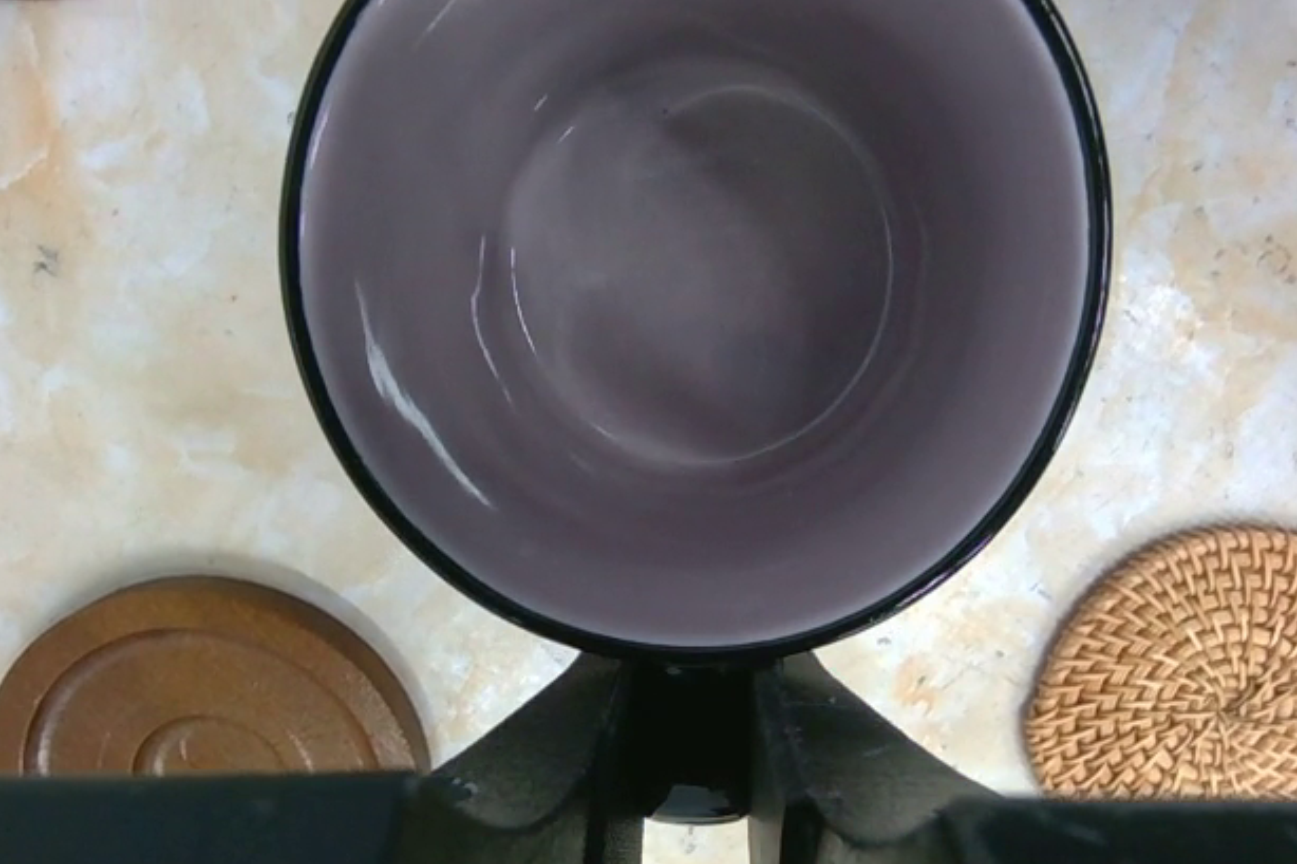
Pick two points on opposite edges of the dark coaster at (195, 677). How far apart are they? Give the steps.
True span ~ 9.3 cm
Opposite edges: (7, 675), (393, 675)
Span in the image = 393 - 7 = 386 px
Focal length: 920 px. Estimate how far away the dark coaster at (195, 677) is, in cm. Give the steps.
Distance = focal length * true span / span in the image = 920 * 9.3 / 386 = 22.2 cm
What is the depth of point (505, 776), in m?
0.077
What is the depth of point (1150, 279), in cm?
21.3
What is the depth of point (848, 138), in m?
0.133
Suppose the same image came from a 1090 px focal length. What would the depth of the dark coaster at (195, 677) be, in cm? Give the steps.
Distance = focal length * true span / span in the image = 1090 * 9.3 / 386 = 26.3 cm
